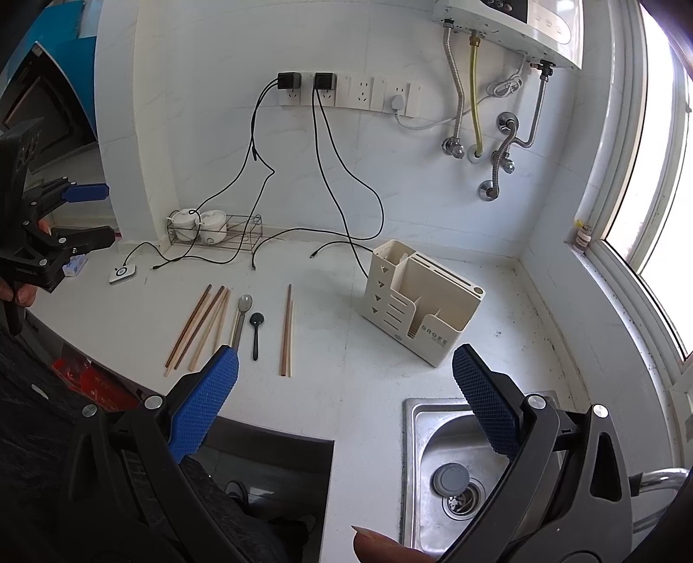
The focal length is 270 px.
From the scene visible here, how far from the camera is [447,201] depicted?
27.31 inches

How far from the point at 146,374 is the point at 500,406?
22.76 inches

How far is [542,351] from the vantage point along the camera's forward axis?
1.726 feet

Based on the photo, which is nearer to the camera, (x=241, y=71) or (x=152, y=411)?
(x=152, y=411)

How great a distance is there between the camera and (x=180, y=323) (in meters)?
0.514

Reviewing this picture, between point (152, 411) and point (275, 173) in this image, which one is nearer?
point (152, 411)

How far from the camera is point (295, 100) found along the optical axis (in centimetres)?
55.1

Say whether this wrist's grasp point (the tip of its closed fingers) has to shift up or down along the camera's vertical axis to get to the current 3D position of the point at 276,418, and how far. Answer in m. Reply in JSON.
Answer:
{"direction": "down", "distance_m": 0.204}

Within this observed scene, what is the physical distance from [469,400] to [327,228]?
2.395ft

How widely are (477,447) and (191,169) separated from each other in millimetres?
1090

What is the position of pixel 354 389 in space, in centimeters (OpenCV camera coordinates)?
(1.9, 20.7, 44.7)

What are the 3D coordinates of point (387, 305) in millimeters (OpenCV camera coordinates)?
(84, 62, 513)

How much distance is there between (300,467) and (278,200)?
1.055 metres

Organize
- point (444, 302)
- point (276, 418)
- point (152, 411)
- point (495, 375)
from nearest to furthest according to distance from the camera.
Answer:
point (152, 411) < point (495, 375) < point (276, 418) < point (444, 302)

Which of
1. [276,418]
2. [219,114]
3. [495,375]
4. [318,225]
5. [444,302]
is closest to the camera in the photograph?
[495,375]

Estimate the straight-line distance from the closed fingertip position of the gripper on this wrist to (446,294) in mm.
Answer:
373

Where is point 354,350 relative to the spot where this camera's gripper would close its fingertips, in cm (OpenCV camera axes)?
(1.9, 11.5, 38.6)

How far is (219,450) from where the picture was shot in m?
0.906

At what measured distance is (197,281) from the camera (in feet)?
2.050

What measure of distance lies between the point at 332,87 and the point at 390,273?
42.6 centimetres

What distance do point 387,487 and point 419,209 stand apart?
67.4cm

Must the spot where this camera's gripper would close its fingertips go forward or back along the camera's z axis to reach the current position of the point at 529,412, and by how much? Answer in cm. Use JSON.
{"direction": "back", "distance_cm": 6.7}

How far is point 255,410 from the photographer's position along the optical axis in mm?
393

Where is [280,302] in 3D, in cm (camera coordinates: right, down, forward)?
(-14.8, 6.5, 60.1)

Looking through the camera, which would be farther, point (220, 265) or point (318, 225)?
point (318, 225)

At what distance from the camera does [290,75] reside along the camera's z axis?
1.504 feet

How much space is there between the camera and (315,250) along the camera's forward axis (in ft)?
2.533
